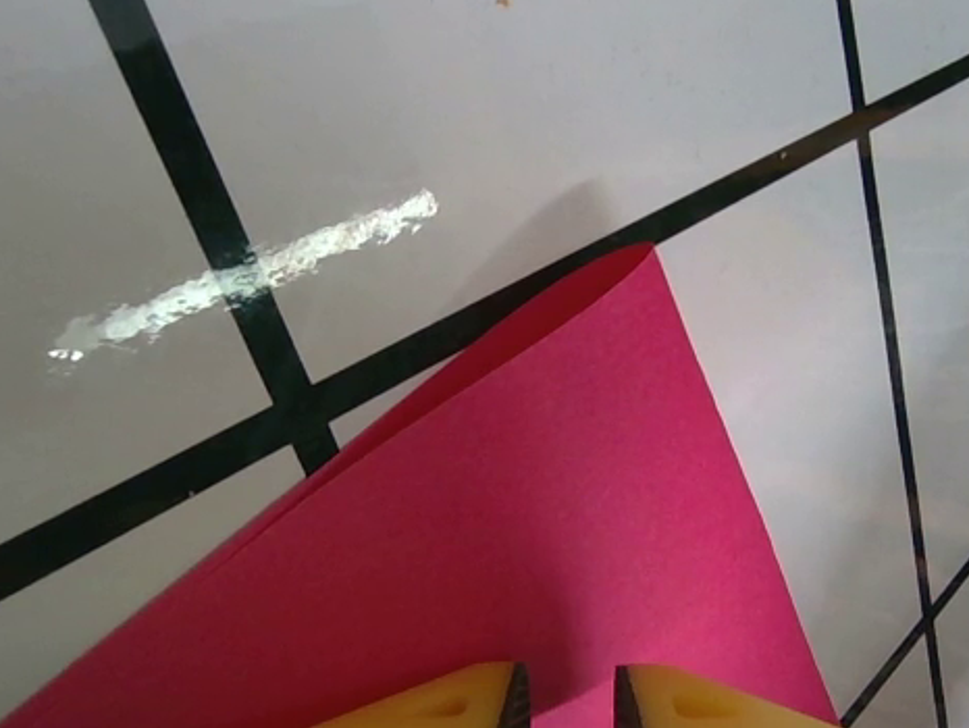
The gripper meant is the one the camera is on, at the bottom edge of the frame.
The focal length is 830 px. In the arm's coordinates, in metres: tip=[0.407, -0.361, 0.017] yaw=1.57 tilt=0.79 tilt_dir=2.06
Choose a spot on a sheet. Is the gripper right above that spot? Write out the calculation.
Sheet: pixel (525, 523)
Where the gripper would land: (559, 693)
Offset right in the image ≈ -0.005 m
Offset up in the image ≈ 0.021 m
Image right, in the arm's axes = (cos(yaw), sin(yaw)) = (cos(1.57), sin(1.57)) = (0.001, 1.000)
Image up, in the arm's axes = (-sin(yaw), cos(yaw)) = (-1.000, 0.001)
Move = offset right · image right + offset up · image up = -0.005 · (0.001, 1.000) + 0.021 · (-1.000, 0.001) = (-0.021, -0.005) m
Goal = tip + move = (0.407, -0.361) + (-0.021, -0.005) = (0.386, -0.366) m
Distance to move = √((-0.021)² + (-0.005)²) = 0.022 m
Lined up (within 0.02 m)? 0.022 ≥ 0.02, so no
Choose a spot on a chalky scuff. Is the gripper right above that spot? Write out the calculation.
Chalky scuff: pixel (242, 277)
Where the gripper would land: (559, 693)
Offset right in the image ≈ -0.033 m
Offset up in the image ≈ 0.047 m
Image right, in the arm's axes = (cos(yaw), sin(yaw)) = (cos(1.57), sin(1.57)) = (0.001, 1.000)
Image up, in the arm's axes = (-sin(yaw), cos(yaw)) = (-1.000, 0.001)
Move = offset right · image right + offset up · image up = -0.033 · (0.001, 1.000) + 0.047 · (-1.000, 0.001) = (-0.047, -0.033) m
Goal = tip + move = (0.407, -0.361) + (-0.047, -0.033) = (0.360, -0.394) m
Distance to move = √((-0.047)² + (-0.033)²) = 0.057 m
Lined up (within 0.02 m)? 0.057 ≥ 0.02, so no
